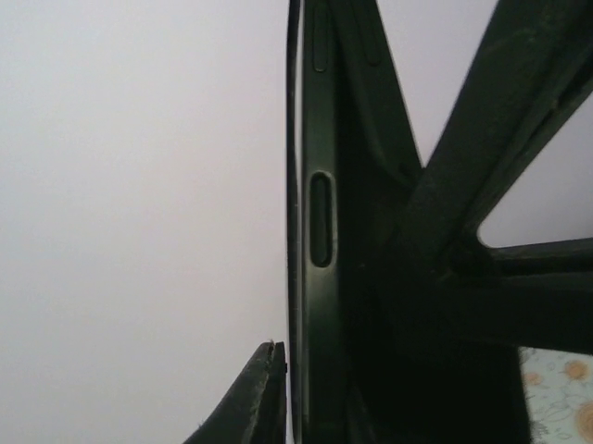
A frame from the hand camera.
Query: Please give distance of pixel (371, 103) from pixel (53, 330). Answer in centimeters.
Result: 39.7 cm
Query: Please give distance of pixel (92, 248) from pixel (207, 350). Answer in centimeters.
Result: 14.9 cm
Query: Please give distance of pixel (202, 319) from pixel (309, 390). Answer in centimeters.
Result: 35.3 cm
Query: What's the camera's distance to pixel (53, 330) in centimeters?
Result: 37.0 cm
